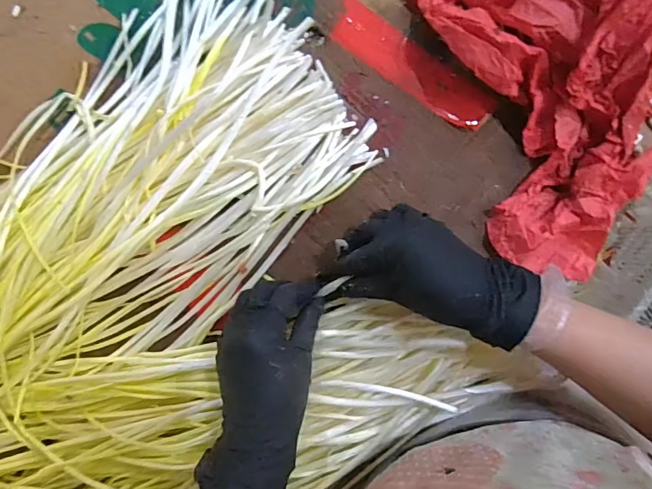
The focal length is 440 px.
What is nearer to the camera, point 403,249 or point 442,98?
point 403,249

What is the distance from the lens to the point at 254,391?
0.307m

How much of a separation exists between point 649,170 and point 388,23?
0.263 m

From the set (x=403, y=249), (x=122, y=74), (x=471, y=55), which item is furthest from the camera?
(x=122, y=74)

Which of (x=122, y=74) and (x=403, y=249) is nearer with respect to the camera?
(x=403, y=249)

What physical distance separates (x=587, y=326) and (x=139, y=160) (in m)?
0.348

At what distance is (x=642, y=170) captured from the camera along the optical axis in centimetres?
36.9

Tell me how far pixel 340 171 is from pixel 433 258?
0.125m

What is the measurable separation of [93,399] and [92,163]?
0.189 metres

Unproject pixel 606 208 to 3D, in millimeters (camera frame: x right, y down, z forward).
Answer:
(235, -32, 365)

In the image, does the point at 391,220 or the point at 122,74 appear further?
the point at 122,74

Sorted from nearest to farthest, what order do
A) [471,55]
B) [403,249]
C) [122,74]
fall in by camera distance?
1. [403,249]
2. [471,55]
3. [122,74]

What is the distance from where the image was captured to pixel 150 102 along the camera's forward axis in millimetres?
361

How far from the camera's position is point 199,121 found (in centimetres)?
36.3

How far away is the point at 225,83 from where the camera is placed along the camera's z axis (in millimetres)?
365

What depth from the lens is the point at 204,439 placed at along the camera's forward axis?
0.362 meters

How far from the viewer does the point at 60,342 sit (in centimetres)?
36.4

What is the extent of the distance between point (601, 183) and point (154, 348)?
0.407 m

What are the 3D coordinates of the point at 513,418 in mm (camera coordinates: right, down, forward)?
(150, 137, 364)

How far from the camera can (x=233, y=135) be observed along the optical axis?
37.0 cm

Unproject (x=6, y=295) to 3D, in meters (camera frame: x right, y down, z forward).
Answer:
(-0.244, 0.038, 0.348)

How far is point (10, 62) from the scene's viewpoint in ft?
1.236

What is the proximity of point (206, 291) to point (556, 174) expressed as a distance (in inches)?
12.83
